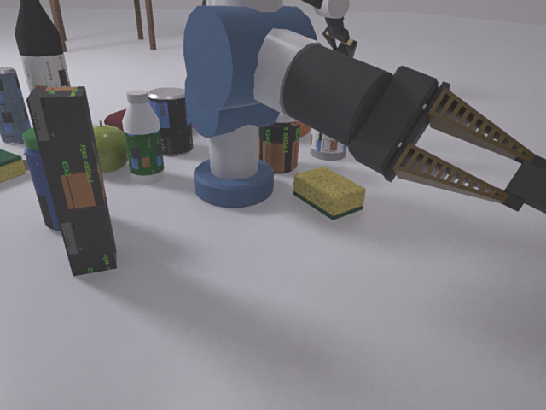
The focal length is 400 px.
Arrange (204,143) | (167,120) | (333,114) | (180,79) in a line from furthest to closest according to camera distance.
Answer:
(180,79) → (204,143) → (167,120) → (333,114)

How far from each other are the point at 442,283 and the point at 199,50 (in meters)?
0.351

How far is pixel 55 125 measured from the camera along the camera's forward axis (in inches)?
13.86

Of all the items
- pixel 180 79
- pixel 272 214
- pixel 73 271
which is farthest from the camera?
pixel 180 79

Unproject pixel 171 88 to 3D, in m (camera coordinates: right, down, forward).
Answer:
(-0.186, -0.213, 0.726)

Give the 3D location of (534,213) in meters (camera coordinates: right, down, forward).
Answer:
(0.385, 0.012, 0.585)

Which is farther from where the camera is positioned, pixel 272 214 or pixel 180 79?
pixel 180 79

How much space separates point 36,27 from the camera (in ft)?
2.379

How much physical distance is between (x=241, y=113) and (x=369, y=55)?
5.357ft

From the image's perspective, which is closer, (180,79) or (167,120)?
(167,120)

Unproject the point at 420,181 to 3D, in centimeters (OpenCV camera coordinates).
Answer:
(11.5, -1.8, 31.2)

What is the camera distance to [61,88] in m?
0.370

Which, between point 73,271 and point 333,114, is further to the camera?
point 73,271

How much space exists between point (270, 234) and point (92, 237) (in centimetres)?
20.9

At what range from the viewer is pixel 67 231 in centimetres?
40.1

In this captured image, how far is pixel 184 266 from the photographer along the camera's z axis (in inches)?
17.67

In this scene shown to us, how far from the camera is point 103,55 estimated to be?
5.455ft

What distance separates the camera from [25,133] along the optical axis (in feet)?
1.486

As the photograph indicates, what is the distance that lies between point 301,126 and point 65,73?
0.481 metres

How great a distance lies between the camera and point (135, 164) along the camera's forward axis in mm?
611

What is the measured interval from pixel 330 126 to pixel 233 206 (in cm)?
26.5

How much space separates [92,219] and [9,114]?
0.474 meters

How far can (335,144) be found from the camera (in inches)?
28.44
